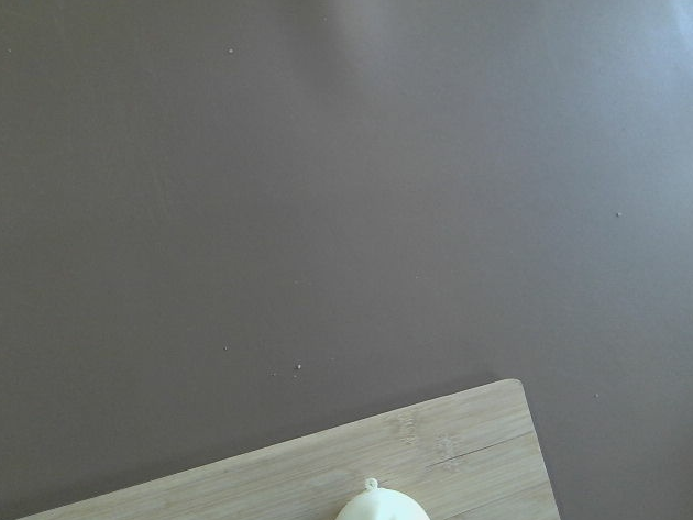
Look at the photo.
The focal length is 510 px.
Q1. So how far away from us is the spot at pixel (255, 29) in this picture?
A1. Roughly 35.3 centimetres

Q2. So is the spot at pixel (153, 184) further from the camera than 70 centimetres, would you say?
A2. No

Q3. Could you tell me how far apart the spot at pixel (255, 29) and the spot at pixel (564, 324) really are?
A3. Roughly 30.3 centimetres

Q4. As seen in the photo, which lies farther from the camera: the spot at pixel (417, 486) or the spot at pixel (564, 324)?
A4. The spot at pixel (564, 324)

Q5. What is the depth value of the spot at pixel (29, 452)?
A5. Roughly 26.1 centimetres

